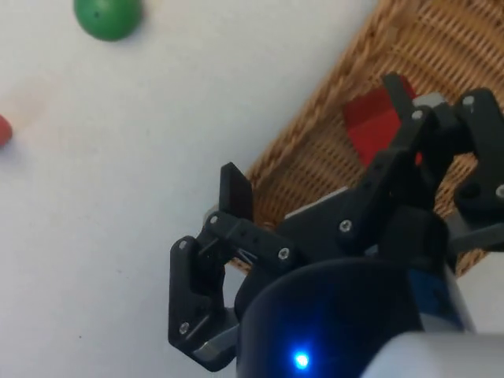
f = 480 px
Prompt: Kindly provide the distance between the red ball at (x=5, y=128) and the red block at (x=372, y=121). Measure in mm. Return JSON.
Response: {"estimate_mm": 290}

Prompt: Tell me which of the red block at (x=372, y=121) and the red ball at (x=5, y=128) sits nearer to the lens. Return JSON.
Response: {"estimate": "red block"}

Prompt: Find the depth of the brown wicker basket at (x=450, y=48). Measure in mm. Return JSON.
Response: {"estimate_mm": 344}

